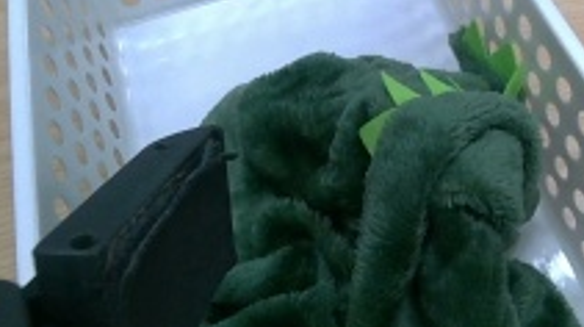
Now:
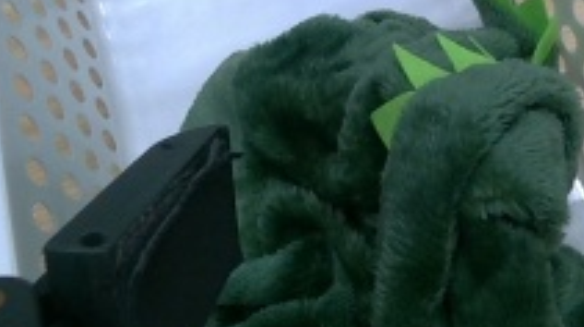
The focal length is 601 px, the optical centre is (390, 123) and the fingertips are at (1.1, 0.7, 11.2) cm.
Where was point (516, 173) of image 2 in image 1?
[478, 172]
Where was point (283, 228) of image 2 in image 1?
[274, 235]
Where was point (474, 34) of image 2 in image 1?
[452, 75]
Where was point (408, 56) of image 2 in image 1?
[393, 83]
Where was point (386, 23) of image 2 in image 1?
[376, 62]
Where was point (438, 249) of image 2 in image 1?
[411, 233]
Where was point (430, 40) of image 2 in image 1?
[413, 74]
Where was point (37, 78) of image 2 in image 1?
[64, 94]
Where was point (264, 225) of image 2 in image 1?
[257, 232]
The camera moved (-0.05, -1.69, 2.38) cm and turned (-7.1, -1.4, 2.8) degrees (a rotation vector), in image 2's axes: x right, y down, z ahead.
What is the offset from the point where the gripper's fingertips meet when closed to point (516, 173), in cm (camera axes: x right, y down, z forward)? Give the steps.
Same point in image 1: (478, 172)
Lens distortion: small
With the camera's turn undone = (478, 172) rotated by (7.1, 1.4, -2.8) degrees = (493, 93)
Disparity in y = 93 - 173 = -80 px
Pixels from centre = 93 - 123 = -30 px
Depth = (focal length * move down - pixels from centre * move ahead) / disparity = (601 * (-1.69) - (-30) * 2.38) / (-80) = (-1015.69 - (-71.4)) / (-80) = -944.29 / (-80) = 11.8 cm
Right of the camera = (x - centre x) * depth / focal length = (516 - 390) * 11.8 / 601 = 2.5 cm
Down from the camera = (y - centre y) * depth / focal length = (173 - 123) * 11.8 / 601 = 1.0 cm
From the fingertips = (right, down, depth) - fingertips = (2.5, 1.0, 11.8) - (1.1, 0.7, 11.2) = (1.4, 0.3, 0.6) cm
Between the fingers? maybe
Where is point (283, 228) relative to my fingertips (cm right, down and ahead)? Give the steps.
Same point in image 1: (274, 235)
Lens distortion: small
With the camera's turn undone = (274, 235) rotated by (7.1, 1.4, -2.8) degrees = (295, 164)
Disparity in y = 164 - 228 = -64 px
Pixels from centre = 164 - 123 = 41 px
Depth = (focal length * move down - pixels from centre * move ahead) / disparity = (601 * (-1.69) - 41 * 2.38) / (-64) = (-1015.69 - 97.58) / (-64) = -1113.27 / (-64) = 17.4 cm
Right of the camera = (x - centre x) * depth / focal length = (283 - 390) * 17.4 / 601 = -3.1 cm
Down from the camera = (y - centre y) * depth / focal length = (228 - 123) * 17.4 / 601 = 3.0 cm
From the fingertips = (right, down, depth) - fingertips = (-3.1, 3.0, 17.4) - (1.1, 0.7, 11.2) = (-4.2, 2.3, 6.2) cm
Between the fingers? no
